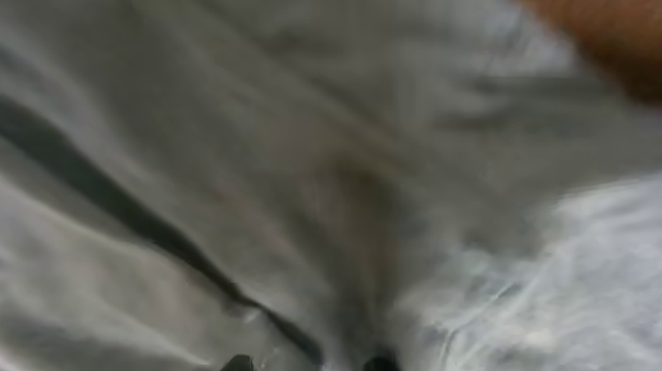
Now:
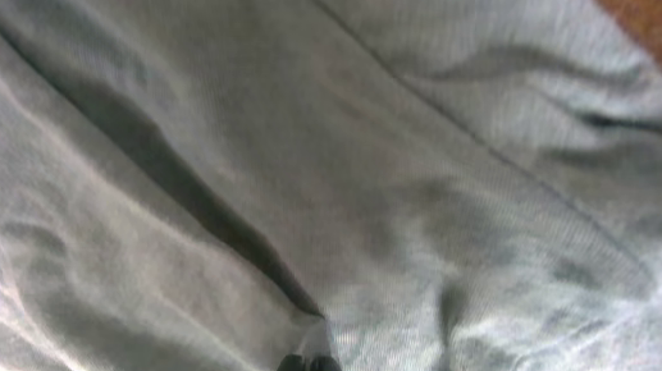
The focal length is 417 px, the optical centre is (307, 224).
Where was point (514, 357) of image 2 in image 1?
[446, 332]
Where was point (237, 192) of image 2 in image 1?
[153, 189]
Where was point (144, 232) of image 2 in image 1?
[71, 238]
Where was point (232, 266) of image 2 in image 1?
[160, 263]
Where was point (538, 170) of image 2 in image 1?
[440, 133]
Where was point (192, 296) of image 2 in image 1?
[128, 297]
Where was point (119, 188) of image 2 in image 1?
[40, 197]
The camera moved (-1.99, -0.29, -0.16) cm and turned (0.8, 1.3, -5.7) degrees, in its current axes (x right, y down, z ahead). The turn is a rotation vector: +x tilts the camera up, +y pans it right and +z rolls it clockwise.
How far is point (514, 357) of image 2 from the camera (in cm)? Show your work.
Match in image 1: (446, 332)
Lens distortion: small
Corrected for the turn = (446, 332) rotated by (-0.8, -1.3, 5.7) degrees = (424, 350)
Parallax in x = 424 - 514 = -90 px
Pixels from centre = 424 - 307 = 117 px
Depth = (focal length · move right - pixels from centre · move ahead) / parallax = (417 · (-1.99) - 117 · (-0.16)) / (-90) = (-829.83 - (-18.72)) / (-90) = -811.11 / (-90) = 9.0 cm
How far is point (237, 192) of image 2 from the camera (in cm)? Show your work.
Match in image 1: (153, 189)
Lens distortion: small
Corrected for the turn = (153, 189) rotated by (-0.8, -1.3, 5.7) degrees = (146, 179)
Parallax in x = 146 - 237 = -91 px
Pixels from centre = 146 - 307 = -161 px
Depth = (focal length · move right - pixels from centre · move ahead) / parallax = (417 · (-1.99) - (-161) · (-0.16)) / (-91) = (-829.83 - 25.76) / (-91) = -855.59 / (-91) = 9.4 cm
